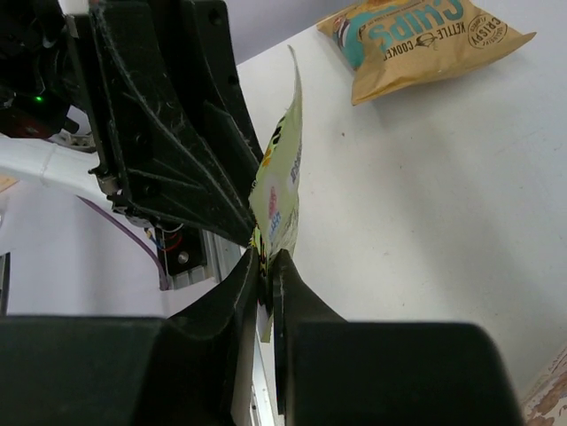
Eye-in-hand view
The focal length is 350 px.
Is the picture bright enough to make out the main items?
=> Yes, the scene is lit well enough to see the main items, though the gripper parts look very dark.
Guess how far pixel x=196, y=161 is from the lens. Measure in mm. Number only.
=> 169
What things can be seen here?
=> Black gripper parts, two packets, a white surface, cables
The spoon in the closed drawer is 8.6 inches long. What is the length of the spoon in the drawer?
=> The spoon is 8.6 inches long.
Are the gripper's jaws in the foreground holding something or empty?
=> They are holding a thin, pale yellow packet.
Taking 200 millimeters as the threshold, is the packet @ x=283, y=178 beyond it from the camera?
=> Nope
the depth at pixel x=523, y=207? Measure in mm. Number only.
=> 413
